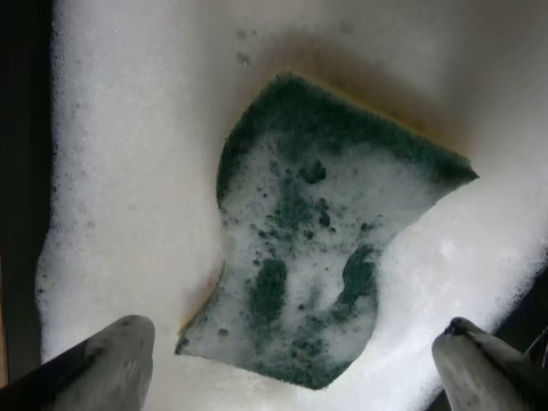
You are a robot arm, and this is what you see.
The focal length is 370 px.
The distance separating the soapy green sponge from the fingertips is four centimetres.
